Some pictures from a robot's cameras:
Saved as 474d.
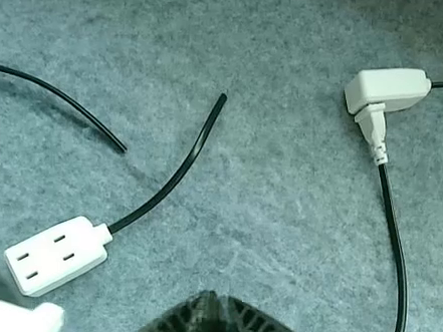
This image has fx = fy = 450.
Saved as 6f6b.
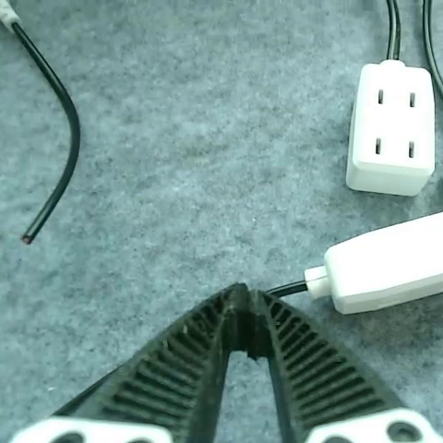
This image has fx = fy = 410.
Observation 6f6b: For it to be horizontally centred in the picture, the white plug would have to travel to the left.
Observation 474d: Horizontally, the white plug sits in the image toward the left.
